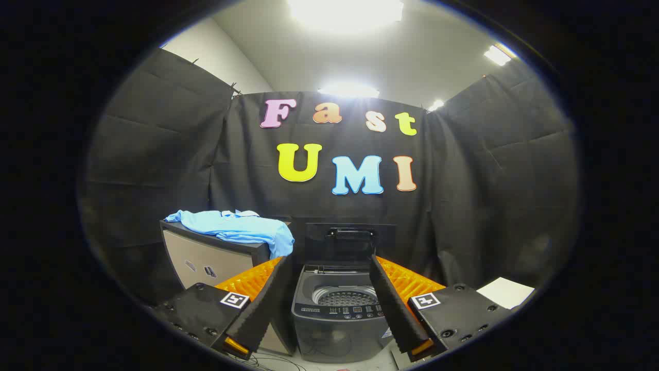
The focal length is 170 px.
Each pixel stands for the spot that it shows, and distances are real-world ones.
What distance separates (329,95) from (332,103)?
0.12 metres

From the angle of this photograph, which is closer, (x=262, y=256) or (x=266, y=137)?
(x=262, y=256)

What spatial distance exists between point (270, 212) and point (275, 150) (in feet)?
1.63

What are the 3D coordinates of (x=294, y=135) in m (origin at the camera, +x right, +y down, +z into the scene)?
(-0.289, -0.448, 1.135)

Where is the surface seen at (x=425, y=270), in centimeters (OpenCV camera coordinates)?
(71.7, 73.9, 100.7)

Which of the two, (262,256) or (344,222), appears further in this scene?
(344,222)

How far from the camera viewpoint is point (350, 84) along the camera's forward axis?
2.02 meters

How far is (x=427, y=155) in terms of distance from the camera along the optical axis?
113.3 centimetres

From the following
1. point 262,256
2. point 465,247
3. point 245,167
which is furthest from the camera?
point 245,167

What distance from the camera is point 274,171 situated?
1081 mm

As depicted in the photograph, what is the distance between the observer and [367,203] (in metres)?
1.11

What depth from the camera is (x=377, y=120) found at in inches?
46.92

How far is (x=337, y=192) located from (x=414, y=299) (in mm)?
1059

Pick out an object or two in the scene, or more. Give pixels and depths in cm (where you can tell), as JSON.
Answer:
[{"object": "white sheet", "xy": [505, 291]}, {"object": "small grey top-loading washing machine", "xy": [337, 314]}, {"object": "light blue garment", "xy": [237, 229], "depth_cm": 34.5}, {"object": "beige cabinet", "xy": [203, 263]}]

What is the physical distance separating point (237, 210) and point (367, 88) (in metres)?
2.46

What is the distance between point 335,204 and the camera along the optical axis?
43.88 inches

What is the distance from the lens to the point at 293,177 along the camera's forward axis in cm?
111.1

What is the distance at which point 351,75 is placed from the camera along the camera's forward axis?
1819 mm
